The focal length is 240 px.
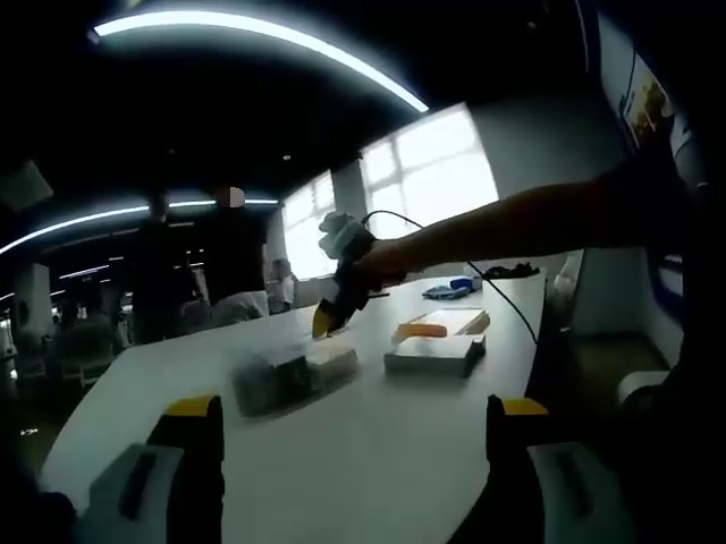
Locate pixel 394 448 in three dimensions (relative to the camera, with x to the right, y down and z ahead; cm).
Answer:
(3.1, 14.4, 17.7)

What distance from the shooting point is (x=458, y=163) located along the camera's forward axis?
2301mm

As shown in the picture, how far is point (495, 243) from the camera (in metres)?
0.264

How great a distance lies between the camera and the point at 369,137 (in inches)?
121.68

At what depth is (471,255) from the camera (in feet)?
0.935

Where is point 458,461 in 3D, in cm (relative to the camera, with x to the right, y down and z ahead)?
(7.9, 13.9, 14.1)

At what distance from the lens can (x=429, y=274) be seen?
113.77 inches

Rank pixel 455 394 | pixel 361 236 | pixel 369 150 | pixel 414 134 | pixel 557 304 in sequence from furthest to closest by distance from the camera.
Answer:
pixel 369 150 > pixel 414 134 > pixel 557 304 > pixel 361 236 > pixel 455 394

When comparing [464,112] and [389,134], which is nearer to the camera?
[464,112]

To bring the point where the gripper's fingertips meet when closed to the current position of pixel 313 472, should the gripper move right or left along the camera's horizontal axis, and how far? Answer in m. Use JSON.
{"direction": "left", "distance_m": 0.036}

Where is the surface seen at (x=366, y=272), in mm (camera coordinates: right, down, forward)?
(10, -19, 326)

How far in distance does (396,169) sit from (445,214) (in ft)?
3.175

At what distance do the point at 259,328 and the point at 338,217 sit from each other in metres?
0.690

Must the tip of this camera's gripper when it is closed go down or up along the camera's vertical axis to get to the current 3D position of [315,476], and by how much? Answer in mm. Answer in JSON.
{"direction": "down", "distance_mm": 106}

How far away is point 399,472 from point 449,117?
316.7cm

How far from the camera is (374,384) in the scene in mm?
313

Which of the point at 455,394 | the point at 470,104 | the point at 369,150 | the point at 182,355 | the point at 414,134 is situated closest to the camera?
the point at 455,394

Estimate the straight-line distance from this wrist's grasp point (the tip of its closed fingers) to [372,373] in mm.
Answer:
243

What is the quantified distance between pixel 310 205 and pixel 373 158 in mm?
1698

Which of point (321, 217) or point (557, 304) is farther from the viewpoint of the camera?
point (321, 217)

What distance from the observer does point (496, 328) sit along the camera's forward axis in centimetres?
44.4

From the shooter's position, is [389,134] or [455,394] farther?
[389,134]

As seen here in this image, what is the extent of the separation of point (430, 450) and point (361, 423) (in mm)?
85

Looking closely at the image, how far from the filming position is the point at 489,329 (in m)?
0.447

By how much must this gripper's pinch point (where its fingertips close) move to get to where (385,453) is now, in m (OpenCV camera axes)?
(0.025, 0.096, 0.048)

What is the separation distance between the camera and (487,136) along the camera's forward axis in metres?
1.951

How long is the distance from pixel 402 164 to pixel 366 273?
3.048 meters
